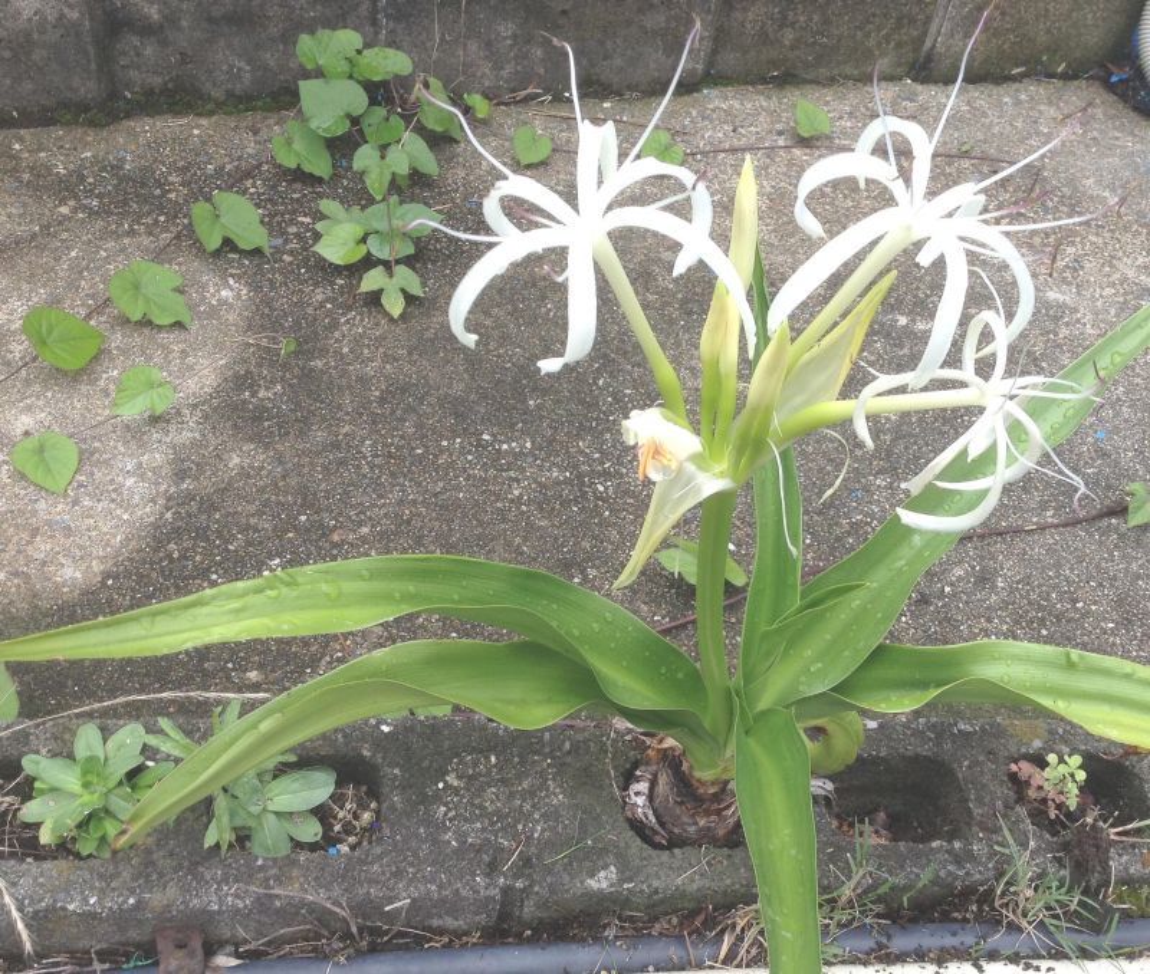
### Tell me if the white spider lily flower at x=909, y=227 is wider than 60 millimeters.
Yep.

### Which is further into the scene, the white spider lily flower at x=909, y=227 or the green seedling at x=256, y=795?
The green seedling.

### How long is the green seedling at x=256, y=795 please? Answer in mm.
131 millimeters.

